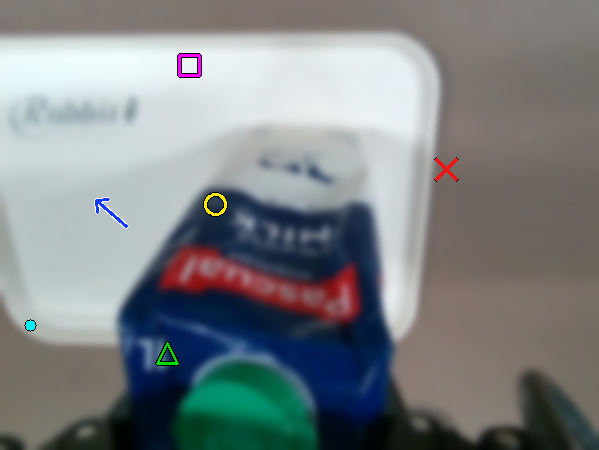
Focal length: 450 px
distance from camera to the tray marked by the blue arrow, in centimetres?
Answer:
30.6
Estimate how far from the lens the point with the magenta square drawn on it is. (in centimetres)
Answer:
27.0
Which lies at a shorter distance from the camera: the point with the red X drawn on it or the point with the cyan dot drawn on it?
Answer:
point with the red X drawn on it
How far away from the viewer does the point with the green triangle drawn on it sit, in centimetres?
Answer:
10.7
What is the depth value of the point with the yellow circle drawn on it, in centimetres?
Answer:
16.0
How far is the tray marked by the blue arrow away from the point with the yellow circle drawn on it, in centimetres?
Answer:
18.3
